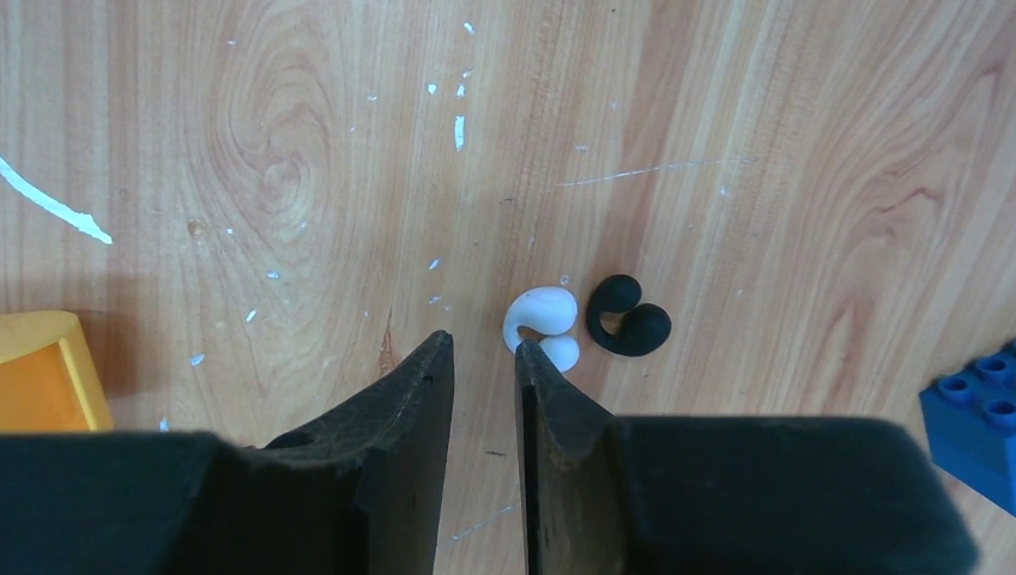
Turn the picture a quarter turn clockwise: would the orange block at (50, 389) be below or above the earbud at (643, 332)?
above
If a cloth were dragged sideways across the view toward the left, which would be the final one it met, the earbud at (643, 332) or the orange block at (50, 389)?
the orange block
